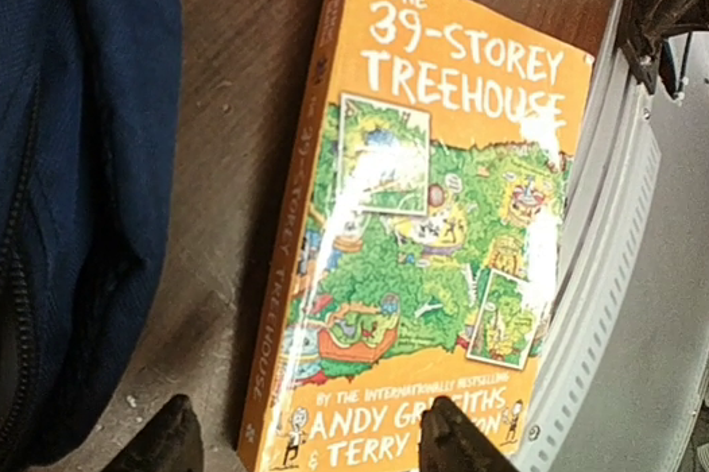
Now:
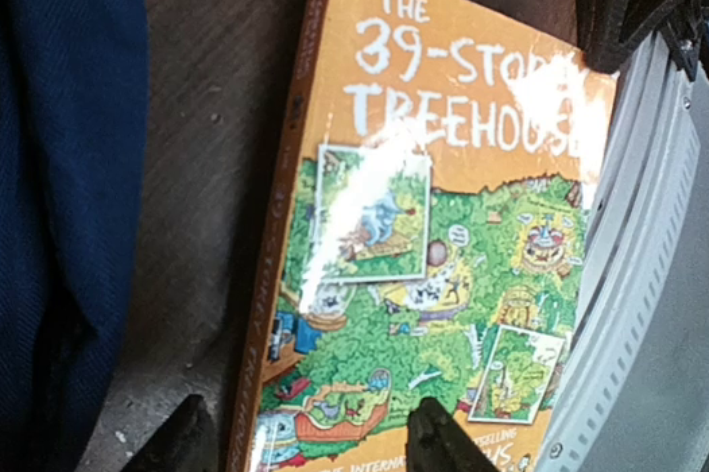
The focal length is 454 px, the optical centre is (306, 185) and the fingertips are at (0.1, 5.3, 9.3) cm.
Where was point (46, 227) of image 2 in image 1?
[102, 176]
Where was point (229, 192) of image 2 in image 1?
[238, 173]
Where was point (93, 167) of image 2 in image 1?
[148, 123]
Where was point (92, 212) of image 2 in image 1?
[147, 159]
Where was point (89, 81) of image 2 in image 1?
[146, 55]
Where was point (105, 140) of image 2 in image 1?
[156, 105]
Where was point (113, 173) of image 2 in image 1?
[161, 131]
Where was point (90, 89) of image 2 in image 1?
[147, 62]
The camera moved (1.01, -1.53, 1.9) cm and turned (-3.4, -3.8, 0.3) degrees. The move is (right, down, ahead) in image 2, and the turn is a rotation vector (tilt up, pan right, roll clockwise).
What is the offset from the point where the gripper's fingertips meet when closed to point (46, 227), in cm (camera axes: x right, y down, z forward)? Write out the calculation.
In image 1: (102, 176)
Lens distortion: too large to triangulate
Depth ≈ 7.5 cm
Right of the camera ≈ -4.8 cm
Down from the camera ≈ 0.8 cm
Offset = (right, down, depth) - fingertips = (-4.8, 0.8, 7.5) - (0.1, 5.3, 9.3) = (-4.9, -4.5, -1.8) cm
Between the fingers? no
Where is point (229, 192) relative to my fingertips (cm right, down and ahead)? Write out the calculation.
In image 1: (238, 173)
Lens distortion: small
Without the rotation = (238, 173) rotated by (3.4, 3.8, -0.3) degrees = (268, 146)
Parallax in y = 146 - 192 = -46 px
Pixels from centre = 146 - 185 = -39 px
Depth = (focal length · move down - pixels from centre · move ahead) / parallax = (454 · (-1.53) - (-39) · 1.9) / (-46) = (-694.62 - (-74.1)) / (-46) = -620.52 / (-46) = 13.5 cm
Right of the camera = (x - centre x) · depth / focal length = (229 - 306) · 13.5 / 454 = -2.3 cm
Down from the camera = (y - centre y) · depth / focal length = (192 - 185) · 13.5 / 454 = 0.2 cm
Offset = (right, down, depth) - fingertips = (-2.3, 0.2, 13.5) - (0.1, 5.3, 9.3) = (-2.4, -5.1, 4.2) cm
Between the fingers? no
